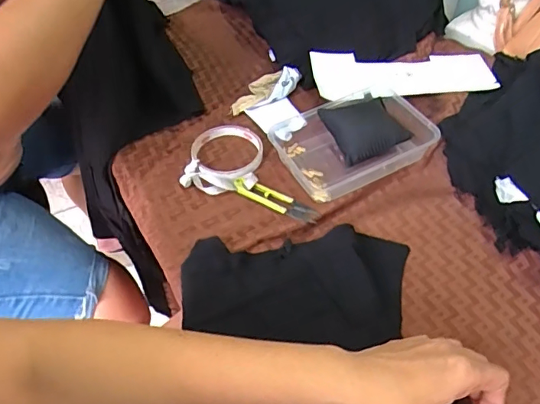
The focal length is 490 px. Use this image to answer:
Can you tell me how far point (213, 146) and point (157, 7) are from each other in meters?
0.366

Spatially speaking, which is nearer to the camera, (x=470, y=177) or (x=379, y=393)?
(x=379, y=393)

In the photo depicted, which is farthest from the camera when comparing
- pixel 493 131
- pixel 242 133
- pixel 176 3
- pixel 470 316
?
pixel 176 3

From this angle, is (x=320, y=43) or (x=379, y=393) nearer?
(x=379, y=393)

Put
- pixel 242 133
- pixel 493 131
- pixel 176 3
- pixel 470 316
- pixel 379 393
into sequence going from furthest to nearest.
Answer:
pixel 176 3, pixel 242 133, pixel 493 131, pixel 470 316, pixel 379 393

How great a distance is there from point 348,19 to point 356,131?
0.613ft

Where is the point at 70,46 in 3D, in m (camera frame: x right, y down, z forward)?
(-0.234, -0.183, 0.580)

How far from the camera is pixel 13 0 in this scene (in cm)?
43.5

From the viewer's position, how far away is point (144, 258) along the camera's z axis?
0.734 m

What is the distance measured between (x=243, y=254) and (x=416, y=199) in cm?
21.2

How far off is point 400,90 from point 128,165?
0.357 m

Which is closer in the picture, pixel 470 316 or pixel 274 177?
pixel 470 316

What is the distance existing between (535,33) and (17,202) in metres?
0.778

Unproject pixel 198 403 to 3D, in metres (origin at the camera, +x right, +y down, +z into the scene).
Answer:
(-0.047, 0.132, 0.322)

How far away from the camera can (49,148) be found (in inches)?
33.88

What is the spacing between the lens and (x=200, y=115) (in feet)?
2.108

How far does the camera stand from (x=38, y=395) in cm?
30.3

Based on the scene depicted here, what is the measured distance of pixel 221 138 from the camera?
0.607 meters

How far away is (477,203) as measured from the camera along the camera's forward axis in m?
0.534

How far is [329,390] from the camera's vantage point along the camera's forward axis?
0.323 metres

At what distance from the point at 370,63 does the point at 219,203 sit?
29.1 centimetres

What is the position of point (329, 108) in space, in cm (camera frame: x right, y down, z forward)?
(7.1, -11.3, 58.9)

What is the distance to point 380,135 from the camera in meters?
0.573
